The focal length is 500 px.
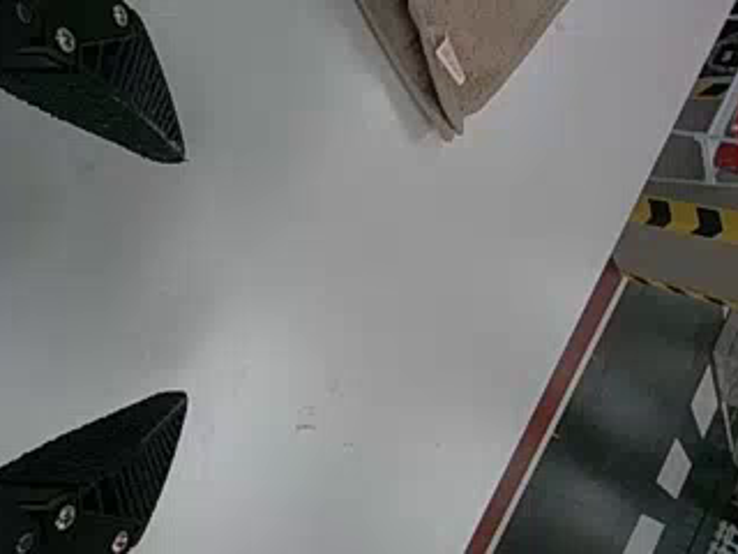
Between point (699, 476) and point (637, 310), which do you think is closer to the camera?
point (637, 310)

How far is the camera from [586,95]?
44.1 cm

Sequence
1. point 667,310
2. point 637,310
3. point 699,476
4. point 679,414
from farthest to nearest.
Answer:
point 699,476
point 679,414
point 667,310
point 637,310

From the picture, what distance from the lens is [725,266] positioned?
2.238 metres

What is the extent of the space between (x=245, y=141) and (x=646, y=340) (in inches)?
166.38

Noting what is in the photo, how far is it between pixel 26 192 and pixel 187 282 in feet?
0.244

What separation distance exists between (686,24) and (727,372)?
7.563 meters

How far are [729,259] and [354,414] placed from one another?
2431mm

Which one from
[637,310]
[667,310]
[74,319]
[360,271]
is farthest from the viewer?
[667,310]

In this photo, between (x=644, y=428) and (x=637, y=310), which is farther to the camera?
(x=644, y=428)

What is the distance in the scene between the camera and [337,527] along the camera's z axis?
1.220 feet

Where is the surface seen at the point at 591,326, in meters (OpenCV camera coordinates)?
(1.303, 0.291, 2.904)

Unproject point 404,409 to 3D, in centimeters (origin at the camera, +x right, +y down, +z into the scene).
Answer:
(2.8, 10.3, 38.7)

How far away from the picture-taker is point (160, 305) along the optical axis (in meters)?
0.231

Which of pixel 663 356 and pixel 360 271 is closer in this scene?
pixel 360 271

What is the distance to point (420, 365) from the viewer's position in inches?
15.18

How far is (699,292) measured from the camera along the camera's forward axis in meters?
2.577

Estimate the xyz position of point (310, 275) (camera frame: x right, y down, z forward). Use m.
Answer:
(-0.033, -0.001, 0.286)

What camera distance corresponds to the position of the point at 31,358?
201 mm

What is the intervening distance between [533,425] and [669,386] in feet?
9.376

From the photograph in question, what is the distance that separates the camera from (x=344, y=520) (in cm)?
37.5

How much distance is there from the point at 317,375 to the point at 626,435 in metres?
4.547

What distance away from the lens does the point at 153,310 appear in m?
0.229
